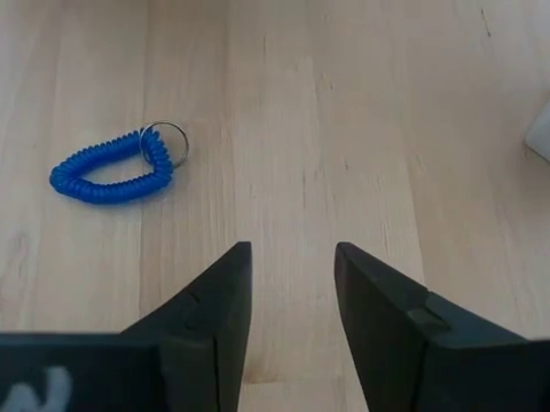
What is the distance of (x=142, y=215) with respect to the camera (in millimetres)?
180

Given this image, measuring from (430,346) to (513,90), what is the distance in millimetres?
225

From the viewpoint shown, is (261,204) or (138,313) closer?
(138,313)

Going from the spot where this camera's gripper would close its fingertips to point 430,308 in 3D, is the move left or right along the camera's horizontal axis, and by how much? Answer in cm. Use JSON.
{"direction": "right", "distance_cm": 2.3}

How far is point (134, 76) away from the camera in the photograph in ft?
0.65

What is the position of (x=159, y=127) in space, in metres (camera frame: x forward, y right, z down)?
(0.193, -0.060, -0.041)

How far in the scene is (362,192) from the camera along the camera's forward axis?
0.20 metres

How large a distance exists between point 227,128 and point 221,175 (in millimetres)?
27

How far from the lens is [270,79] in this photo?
20.9 centimetres

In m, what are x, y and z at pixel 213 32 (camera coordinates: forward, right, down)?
(0.211, -0.035, -0.099)

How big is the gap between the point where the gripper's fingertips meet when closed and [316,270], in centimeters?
7.8

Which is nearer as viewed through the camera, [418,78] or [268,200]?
[268,200]

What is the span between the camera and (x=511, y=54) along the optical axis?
23.6 cm

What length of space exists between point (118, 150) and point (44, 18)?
94 mm

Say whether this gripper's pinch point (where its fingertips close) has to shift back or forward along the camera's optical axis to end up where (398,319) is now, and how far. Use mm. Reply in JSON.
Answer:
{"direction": "back", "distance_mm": 40}

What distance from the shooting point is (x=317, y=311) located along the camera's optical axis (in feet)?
0.59

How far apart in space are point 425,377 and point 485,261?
0.16m

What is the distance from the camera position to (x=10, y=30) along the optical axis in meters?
0.20

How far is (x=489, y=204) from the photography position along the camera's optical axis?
8.16 inches

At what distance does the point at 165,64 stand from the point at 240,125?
0.05 metres

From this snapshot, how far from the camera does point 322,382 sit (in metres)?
0.17

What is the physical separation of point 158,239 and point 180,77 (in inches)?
3.54

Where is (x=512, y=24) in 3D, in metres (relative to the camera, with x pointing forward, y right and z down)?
(0.242, 0.150, -0.115)

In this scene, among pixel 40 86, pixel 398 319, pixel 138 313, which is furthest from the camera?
pixel 40 86

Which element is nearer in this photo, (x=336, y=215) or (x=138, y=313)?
(x=138, y=313)

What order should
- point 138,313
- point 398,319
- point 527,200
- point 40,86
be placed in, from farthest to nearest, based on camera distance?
point 527,200, point 40,86, point 138,313, point 398,319

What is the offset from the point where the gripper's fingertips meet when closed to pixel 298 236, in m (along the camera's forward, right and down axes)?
(0.079, 0.006, -0.003)
